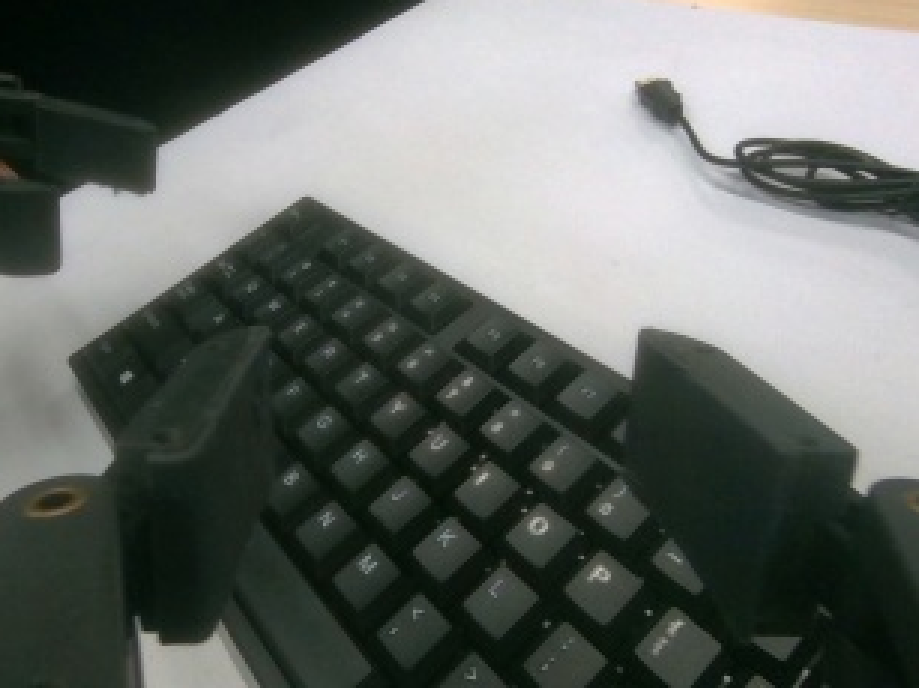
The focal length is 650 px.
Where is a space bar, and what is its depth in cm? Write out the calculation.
Pixel: (306, 638)
Opposite edges: (266, 643), (321, 601)
Apparent size = sqrt((321 - 266)^2 + (643 - 601)^2) = 69 px
Actual size: about 1.7 cm
Depth = focal length * actual size / apparent size = 650 * 1.7 / 69 = 16.0 cm
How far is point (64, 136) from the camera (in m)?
0.21
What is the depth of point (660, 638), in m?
0.14
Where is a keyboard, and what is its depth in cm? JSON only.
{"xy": [465, 560], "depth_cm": 16.0}
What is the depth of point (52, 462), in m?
0.25
